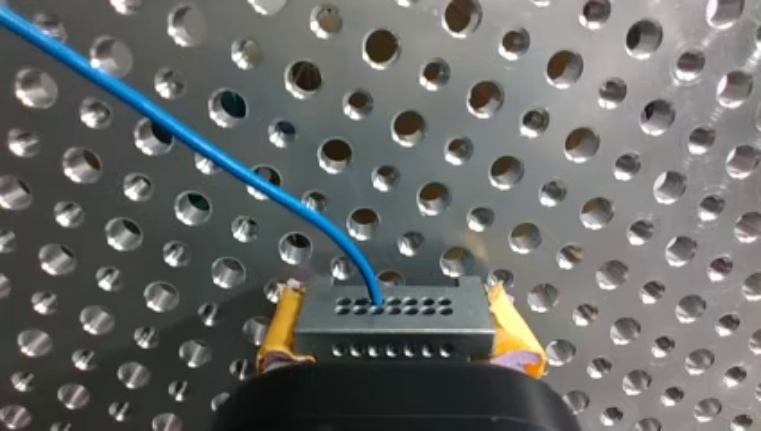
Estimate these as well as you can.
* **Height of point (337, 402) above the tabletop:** 3 inches
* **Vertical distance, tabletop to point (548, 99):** 0 inches
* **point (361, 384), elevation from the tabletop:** 3 inches
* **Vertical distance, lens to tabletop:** 5 inches
